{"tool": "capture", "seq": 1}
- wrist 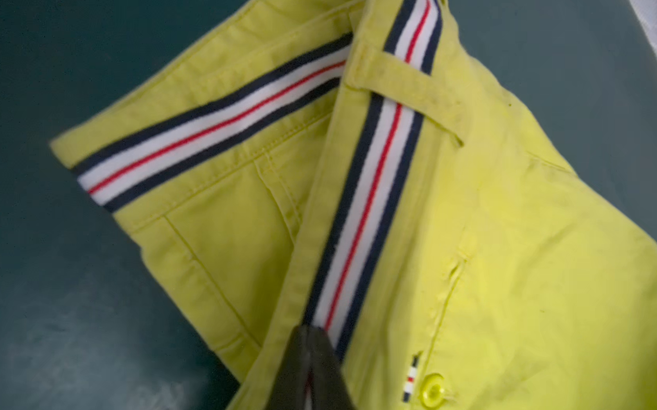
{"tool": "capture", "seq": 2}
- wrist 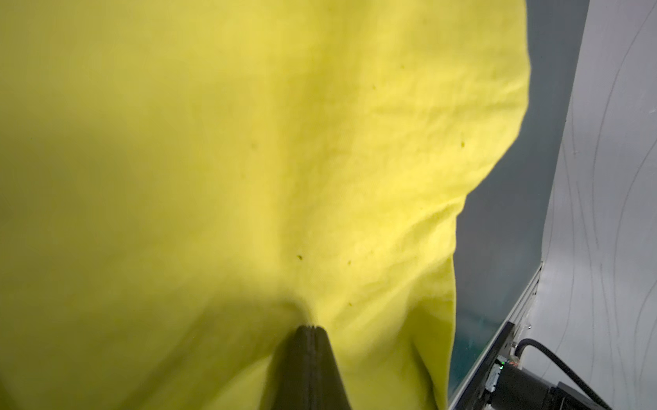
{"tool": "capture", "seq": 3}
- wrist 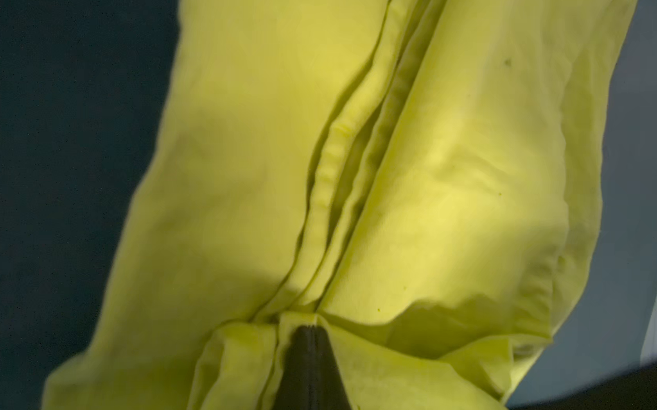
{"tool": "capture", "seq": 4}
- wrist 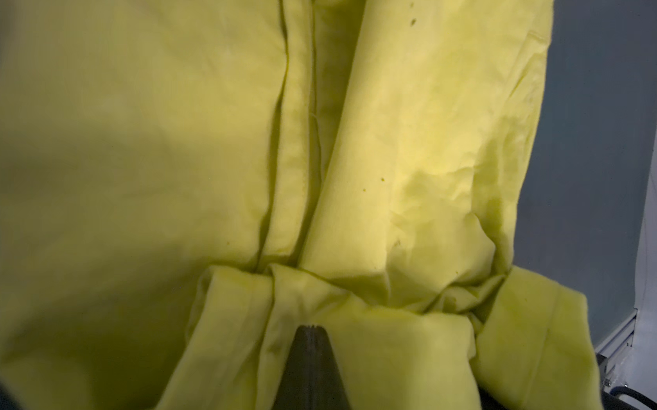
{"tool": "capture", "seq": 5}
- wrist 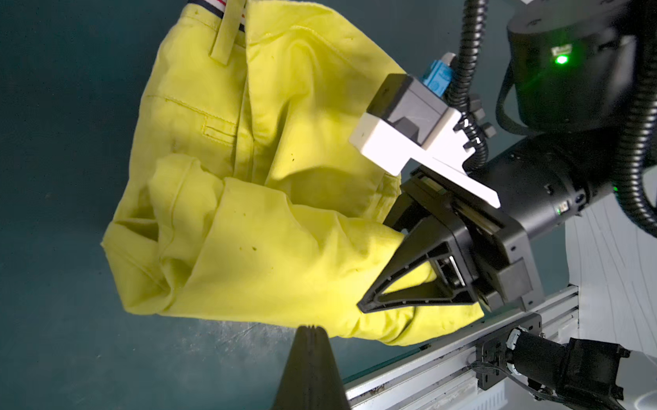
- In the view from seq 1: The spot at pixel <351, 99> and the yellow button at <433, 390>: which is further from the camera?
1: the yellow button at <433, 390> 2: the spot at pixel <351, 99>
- 1
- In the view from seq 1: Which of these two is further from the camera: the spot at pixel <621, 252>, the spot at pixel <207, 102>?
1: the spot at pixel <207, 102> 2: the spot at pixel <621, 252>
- 2
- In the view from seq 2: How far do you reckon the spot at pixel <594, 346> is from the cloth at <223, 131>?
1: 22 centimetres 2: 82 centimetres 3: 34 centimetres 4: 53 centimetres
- 2
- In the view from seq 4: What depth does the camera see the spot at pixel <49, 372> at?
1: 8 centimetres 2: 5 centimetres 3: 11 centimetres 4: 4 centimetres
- 1
